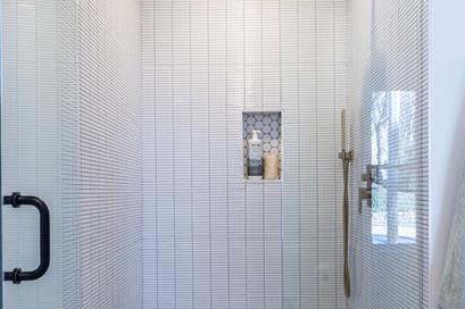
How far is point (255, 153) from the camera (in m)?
2.49
